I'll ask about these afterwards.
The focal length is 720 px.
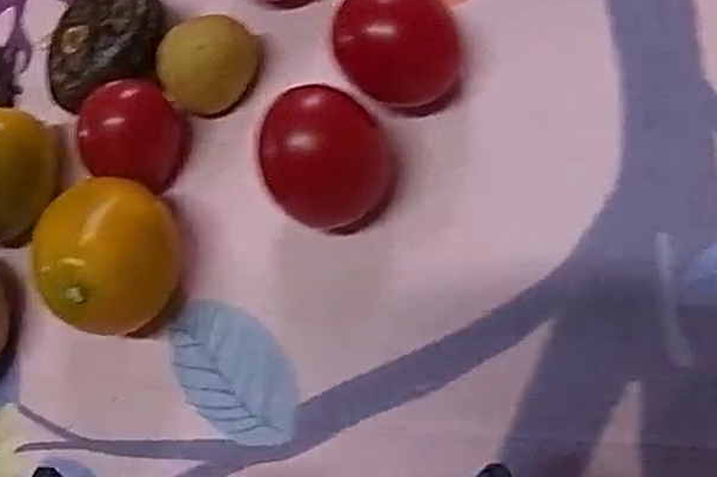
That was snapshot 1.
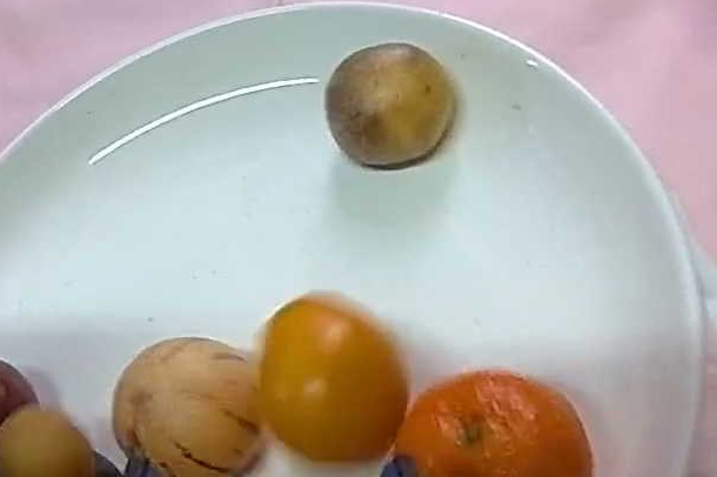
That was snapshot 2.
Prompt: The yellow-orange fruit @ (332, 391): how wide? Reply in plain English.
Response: The span of the yellow-orange fruit @ (332, 391) from edge to edge is 38 mm.

